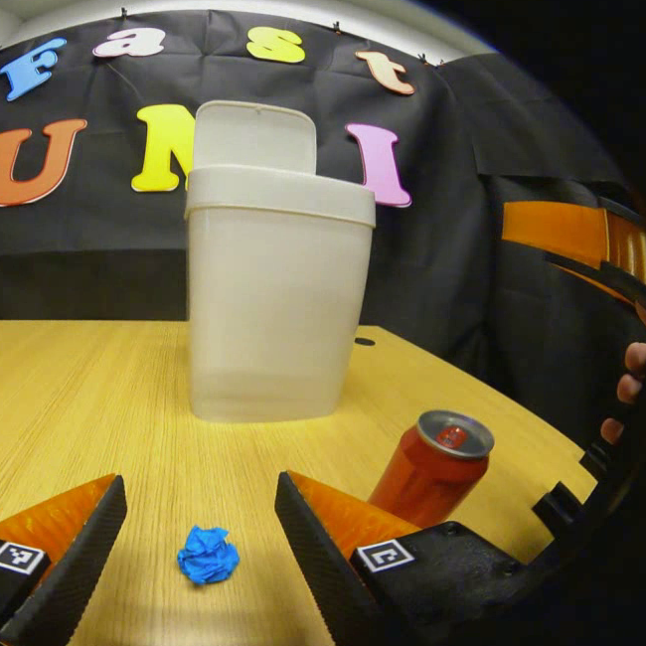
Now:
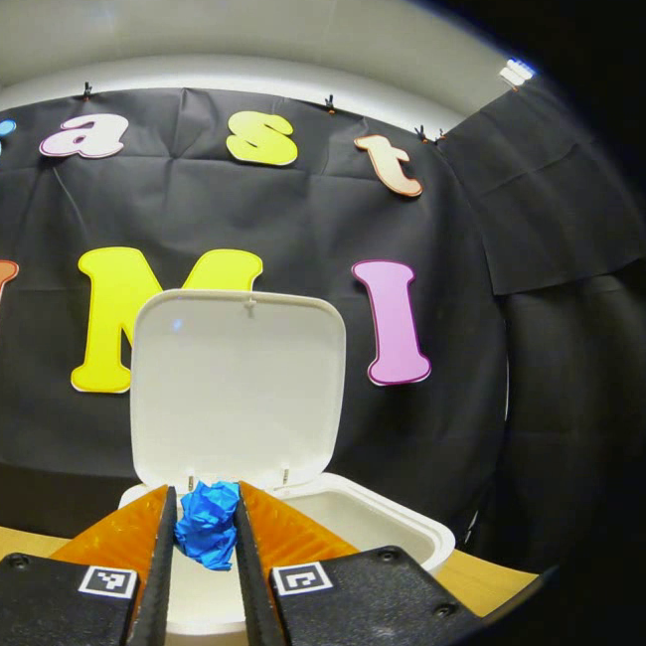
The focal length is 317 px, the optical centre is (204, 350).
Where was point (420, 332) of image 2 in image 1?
[402, 175]
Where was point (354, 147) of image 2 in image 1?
[355, 57]
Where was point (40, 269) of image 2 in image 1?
[105, 121]
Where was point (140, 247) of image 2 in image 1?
[184, 105]
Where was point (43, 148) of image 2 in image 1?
[95, 52]
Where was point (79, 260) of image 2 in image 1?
[137, 113]
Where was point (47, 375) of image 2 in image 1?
[112, 183]
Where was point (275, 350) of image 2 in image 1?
[269, 136]
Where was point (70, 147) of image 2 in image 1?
[119, 50]
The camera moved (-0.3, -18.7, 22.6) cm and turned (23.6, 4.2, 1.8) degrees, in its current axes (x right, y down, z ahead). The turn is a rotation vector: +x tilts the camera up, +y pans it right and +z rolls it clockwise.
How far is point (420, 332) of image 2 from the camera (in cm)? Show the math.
In image 1: (402, 175)
Lens distortion: too large to triangulate
Depth by eye ~ 58.3 cm
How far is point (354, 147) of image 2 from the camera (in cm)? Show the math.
In image 1: (355, 57)
Lens distortion: too large to triangulate
Depth by eye ~ 63.7 cm
